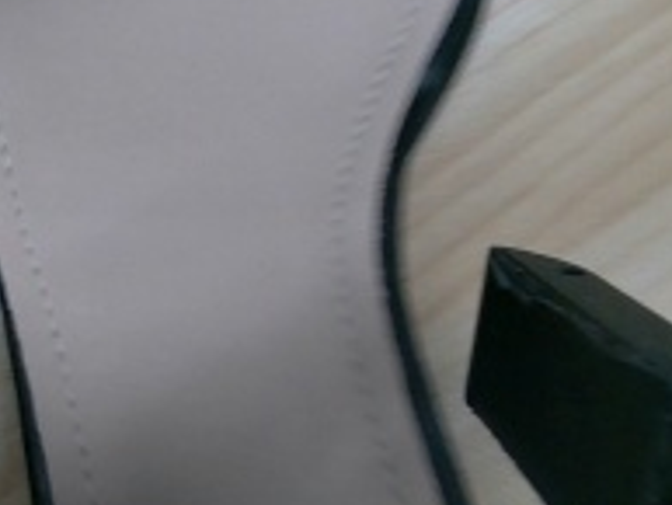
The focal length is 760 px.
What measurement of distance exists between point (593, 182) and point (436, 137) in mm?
29

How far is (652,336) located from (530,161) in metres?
0.06

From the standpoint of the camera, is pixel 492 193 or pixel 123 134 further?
pixel 492 193

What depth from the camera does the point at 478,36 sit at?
0.458 ft

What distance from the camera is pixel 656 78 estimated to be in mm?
147

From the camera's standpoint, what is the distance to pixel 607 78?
0.476ft

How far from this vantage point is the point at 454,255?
0.444 ft

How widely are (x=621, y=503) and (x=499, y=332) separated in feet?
0.09

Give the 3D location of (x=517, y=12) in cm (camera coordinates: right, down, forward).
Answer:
(3.0, -4.1, 14.2)

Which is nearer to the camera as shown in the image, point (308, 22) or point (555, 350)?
point (555, 350)

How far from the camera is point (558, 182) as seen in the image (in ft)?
0.46

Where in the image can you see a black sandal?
[207, 238]

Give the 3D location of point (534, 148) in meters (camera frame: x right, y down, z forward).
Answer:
(0.033, -0.018, 0.141)

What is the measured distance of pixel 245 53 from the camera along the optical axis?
0.406 feet

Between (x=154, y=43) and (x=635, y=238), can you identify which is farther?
(x=635, y=238)

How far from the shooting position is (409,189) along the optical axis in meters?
0.13

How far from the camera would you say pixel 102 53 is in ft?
0.39

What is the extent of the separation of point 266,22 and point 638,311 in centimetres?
7.1
